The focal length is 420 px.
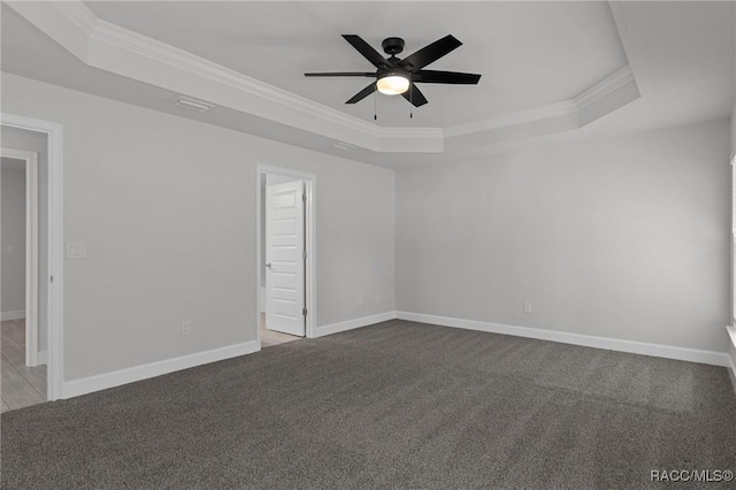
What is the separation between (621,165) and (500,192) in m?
1.49

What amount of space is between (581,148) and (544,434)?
12.2 feet

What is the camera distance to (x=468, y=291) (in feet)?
20.3

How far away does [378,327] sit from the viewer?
247 inches

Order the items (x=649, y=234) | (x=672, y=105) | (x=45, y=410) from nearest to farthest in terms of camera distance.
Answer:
(x=45, y=410) → (x=672, y=105) → (x=649, y=234)

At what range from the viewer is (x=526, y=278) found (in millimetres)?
5652

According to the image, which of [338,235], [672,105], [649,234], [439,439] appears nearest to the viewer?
[439,439]

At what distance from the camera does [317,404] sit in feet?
10.8

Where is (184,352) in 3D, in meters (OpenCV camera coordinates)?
(-1.85, 1.09, 4.24)

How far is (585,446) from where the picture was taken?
2580 millimetres

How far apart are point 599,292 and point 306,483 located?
4.26 meters

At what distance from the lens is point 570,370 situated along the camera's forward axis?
4125mm

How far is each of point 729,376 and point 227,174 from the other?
5361mm

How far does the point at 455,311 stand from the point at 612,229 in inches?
93.8

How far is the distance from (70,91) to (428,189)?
15.2 feet

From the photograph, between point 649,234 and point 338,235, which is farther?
point 338,235

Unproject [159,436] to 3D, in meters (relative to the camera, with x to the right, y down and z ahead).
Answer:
(-1.36, 1.25, 2.73)

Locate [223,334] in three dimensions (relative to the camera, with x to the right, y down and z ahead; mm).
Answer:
(-1581, 976, 4594)

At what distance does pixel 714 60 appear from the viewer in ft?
9.53

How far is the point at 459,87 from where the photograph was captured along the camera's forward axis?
13.7 feet

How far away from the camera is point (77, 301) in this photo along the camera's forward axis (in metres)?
3.52

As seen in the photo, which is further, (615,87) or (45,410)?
(615,87)

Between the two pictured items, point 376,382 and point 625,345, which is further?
point 625,345
